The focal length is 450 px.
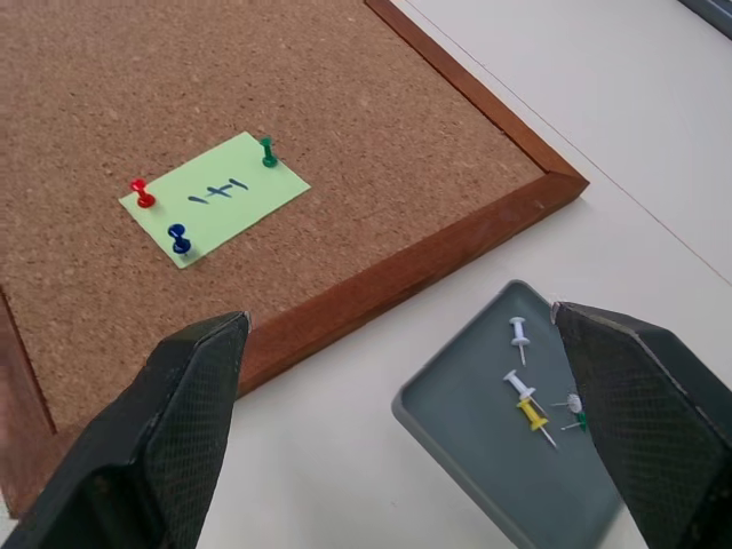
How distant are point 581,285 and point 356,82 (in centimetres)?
17.4

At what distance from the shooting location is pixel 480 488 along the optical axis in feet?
0.583

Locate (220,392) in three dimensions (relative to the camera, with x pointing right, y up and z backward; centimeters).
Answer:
(-2.6, -2.2, -8.4)

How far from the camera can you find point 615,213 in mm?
263

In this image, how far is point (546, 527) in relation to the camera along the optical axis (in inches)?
6.91

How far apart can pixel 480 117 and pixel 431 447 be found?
0.645ft

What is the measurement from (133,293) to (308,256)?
0.075 meters

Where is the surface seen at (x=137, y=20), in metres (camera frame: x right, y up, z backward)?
(-0.135, 0.156, -0.271)

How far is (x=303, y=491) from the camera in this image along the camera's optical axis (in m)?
0.171

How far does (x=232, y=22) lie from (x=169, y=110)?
0.089 meters

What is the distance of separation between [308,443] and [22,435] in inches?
3.91

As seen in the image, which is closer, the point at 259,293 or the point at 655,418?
the point at 655,418

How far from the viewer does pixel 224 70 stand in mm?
260

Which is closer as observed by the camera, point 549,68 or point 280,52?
point 280,52

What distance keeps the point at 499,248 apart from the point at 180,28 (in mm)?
232

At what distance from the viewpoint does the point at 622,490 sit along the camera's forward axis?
7.8 cm

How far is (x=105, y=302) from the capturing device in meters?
0.180

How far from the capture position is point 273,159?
228 millimetres

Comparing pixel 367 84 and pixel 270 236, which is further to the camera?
pixel 367 84

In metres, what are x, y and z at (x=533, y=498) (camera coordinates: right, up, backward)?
(0.070, -0.089, -0.180)

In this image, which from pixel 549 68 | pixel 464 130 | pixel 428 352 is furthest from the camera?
pixel 549 68

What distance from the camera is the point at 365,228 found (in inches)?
8.63

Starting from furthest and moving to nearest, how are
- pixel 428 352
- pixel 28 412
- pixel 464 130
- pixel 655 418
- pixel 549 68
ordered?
pixel 549 68 > pixel 464 130 > pixel 428 352 > pixel 28 412 > pixel 655 418
